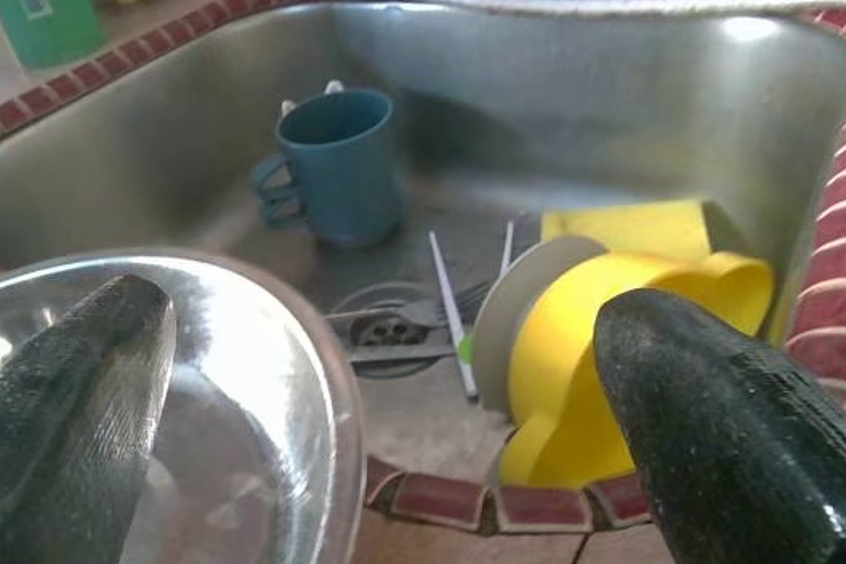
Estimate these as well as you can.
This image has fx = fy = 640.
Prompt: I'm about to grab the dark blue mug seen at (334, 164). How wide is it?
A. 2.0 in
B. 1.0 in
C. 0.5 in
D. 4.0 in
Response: D.

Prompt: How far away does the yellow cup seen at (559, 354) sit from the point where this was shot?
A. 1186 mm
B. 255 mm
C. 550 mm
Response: B.

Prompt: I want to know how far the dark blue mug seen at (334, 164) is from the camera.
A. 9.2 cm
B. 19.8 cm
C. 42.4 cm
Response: C.

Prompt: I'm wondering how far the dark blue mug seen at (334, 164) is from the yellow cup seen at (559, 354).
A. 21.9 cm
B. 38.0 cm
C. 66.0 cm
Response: A.

